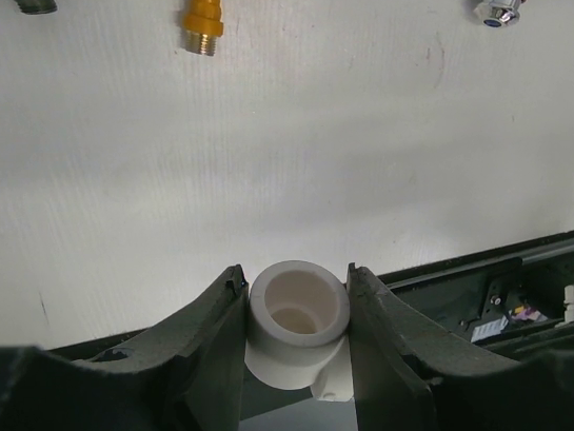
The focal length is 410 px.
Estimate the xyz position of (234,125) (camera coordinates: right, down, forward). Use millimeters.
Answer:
(-42, -71, 333)

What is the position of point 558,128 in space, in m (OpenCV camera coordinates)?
(0.319, -0.103, 0.470)

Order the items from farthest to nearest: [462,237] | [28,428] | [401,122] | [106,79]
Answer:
[462,237]
[401,122]
[106,79]
[28,428]

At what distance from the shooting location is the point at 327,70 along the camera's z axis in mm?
341

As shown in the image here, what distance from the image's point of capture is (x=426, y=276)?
0.498 meters

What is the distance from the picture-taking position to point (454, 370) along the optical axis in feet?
0.182

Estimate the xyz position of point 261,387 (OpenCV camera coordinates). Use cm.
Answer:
(-2.9, 19.6, 46.8)

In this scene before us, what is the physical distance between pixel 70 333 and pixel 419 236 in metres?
0.363

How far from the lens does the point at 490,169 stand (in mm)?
458

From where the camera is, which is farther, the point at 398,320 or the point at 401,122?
the point at 401,122

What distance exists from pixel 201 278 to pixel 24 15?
0.233 m

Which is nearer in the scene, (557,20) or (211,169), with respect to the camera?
(211,169)

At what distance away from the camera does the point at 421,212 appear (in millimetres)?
450

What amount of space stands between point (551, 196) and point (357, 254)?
0.288 m

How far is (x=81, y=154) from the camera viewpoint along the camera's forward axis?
0.302m

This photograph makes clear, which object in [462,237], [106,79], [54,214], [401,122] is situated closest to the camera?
[106,79]

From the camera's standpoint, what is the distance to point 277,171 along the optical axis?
1.194 feet

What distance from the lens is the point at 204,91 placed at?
0.314 m

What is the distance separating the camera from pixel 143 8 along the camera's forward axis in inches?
10.92

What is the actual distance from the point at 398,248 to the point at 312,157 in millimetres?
163

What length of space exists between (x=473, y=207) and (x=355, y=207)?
16.2 centimetres

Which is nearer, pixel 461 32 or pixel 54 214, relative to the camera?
pixel 54 214

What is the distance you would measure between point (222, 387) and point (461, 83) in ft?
1.285
